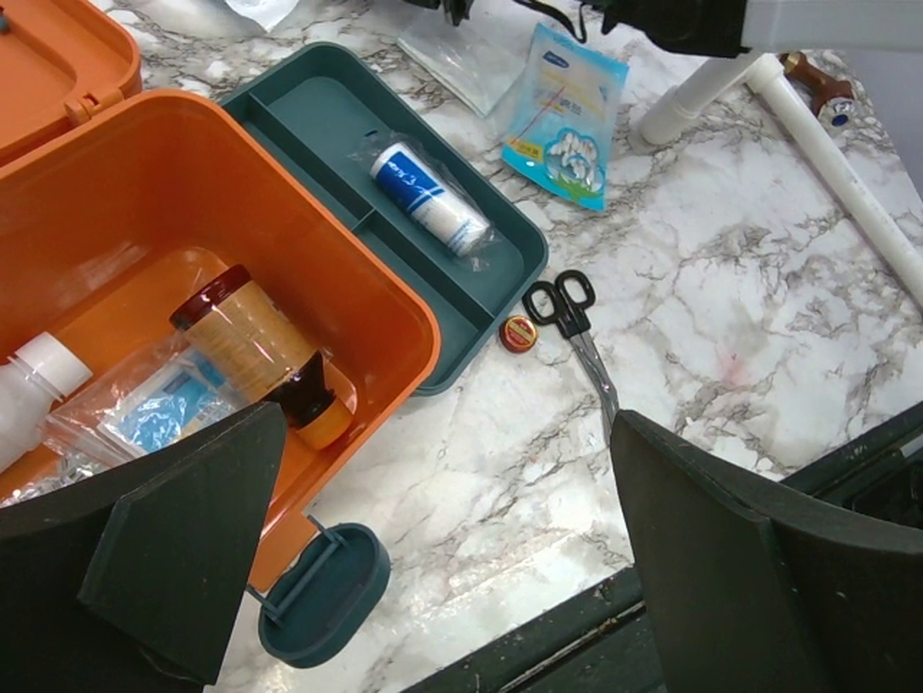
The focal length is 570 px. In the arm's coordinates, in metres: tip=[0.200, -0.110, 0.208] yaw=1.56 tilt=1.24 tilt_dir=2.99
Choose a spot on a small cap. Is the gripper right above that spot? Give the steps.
Small cap: pixel (43, 354)
Going straight down, the gripper lands at: (325, 494)
Offset right in the image ≈ -0.137 m
Offset up in the image ≈ 0.053 m
Image right, in the arm's axes = (cos(yaw), sin(yaw)) = (cos(1.56), sin(1.56)) = (0.011, 1.000)
Image up, in the arm's axes = (-sin(yaw), cos(yaw)) = (-1.000, 0.011)
Move = offset right × image right + offset up × image up = -0.137 × (0.011, 1.000) + 0.053 × (-1.000, 0.011) = (-0.055, -0.136) m
Target = tip + move = (0.200, -0.110) + (-0.055, -0.136) = (0.145, -0.246) m
Length of the move = √((-0.055)² + (-0.136)²) = 0.147 m
Lined up (within 0.02 m)? 0.147 ≥ 0.02, so no
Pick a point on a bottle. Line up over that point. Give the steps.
Bottle: pixel (228, 321)
Going straight down, the gripper lands at: (325, 494)
Offset right in the image ≈ -0.061 m
Offset up in the image ≈ 0.072 m
Image right, in the arm's axes = (cos(yaw), sin(yaw)) = (cos(1.56), sin(1.56)) = (0.011, 1.000)
Image up, in the arm's axes = (-sin(yaw), cos(yaw)) = (-1.000, 0.011)
Move = offset right × image right + offset up × image up = -0.061 × (0.011, 1.000) + 0.072 × (-1.000, 0.011) = (-0.073, -0.060) m
Target = tip + move = (0.200, -0.110) + (-0.073, -0.060) = (0.127, -0.170) m
Length of the move = √((-0.073)² + (-0.060)²) = 0.094 m
Lined up already (within 0.02 m)? 0.094 ≥ 0.02, so no
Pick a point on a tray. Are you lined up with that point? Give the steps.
Tray: pixel (312, 109)
Going straight down, the gripper lands at: (325, 494)
Offset right in the image ≈ -0.031 m
Offset up in the image ≈ 0.256 m
Image right, in the arm's axes = (cos(yaw), sin(yaw)) = (cos(1.56), sin(1.56)) = (0.011, 1.000)
Image up, in the arm's axes = (-sin(yaw), cos(yaw)) = (-1.000, 0.011)
Move = offset right × image right + offset up × image up = -0.031 × (0.011, 1.000) + 0.256 × (-1.000, 0.011) = (-0.256, -0.028) m
Target = tip + move = (0.200, -0.110) + (-0.256, -0.028) = (-0.056, -0.138) m
Length of the move = √((-0.256)² + (-0.028)²) = 0.258 m
Lined up (within 0.02 m)? 0.258 ≥ 0.02, so no
